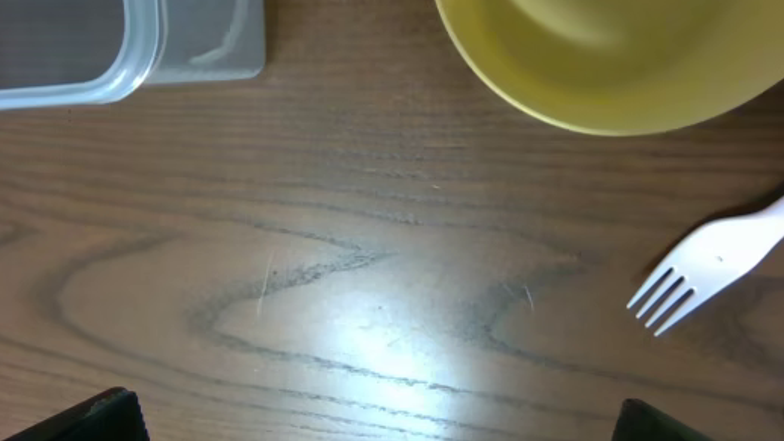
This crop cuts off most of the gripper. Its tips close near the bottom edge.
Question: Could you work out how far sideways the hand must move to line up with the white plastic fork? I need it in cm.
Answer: 13.4 to the right

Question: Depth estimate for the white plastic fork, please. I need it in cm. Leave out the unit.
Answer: 18.9

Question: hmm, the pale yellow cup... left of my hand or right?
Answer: right

